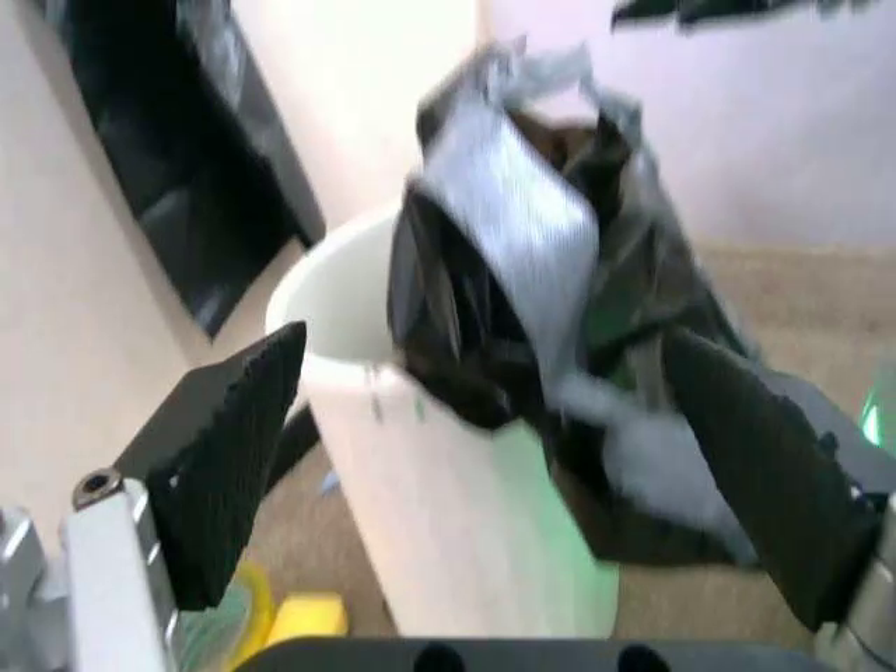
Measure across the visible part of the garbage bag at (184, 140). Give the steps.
Physical size ≈ 16.3 cm
Edges: (115, 172), (271, 102)
Size in the image = √((271 - 115)² + (172 - 102)²) = 171 px
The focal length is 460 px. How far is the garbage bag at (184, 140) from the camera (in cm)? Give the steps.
Distance from the camera = focal length · physical size / size in the image = 460 · 16.3 / 171 = 43.8 cm
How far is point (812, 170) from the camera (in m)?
0.671
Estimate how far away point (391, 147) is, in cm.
70.3
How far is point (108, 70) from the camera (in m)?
0.388
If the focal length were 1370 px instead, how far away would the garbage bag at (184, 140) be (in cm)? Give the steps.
Distance from the camera = focal length · physical size / size in the image = 1370 · 16.3 / 171 = 130.6 cm
